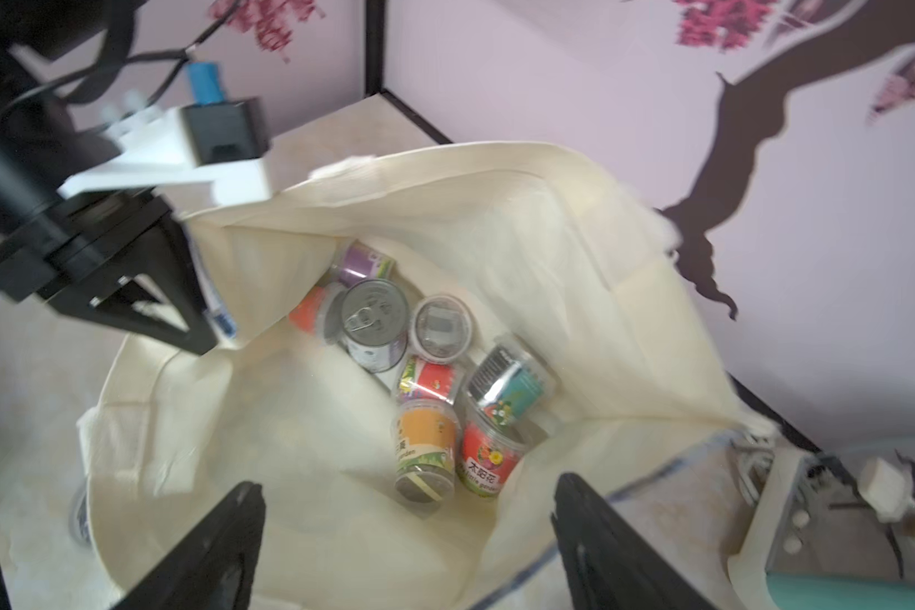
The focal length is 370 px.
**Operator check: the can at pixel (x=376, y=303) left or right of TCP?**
left

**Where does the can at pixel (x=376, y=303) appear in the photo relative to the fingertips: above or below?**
above

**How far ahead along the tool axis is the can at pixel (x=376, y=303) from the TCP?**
approx. 29.8 centimetres

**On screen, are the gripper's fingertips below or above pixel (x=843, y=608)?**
above

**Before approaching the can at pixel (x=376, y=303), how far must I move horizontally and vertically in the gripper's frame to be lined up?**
left by 4.2 centimetres; down by 10.6 centimetres

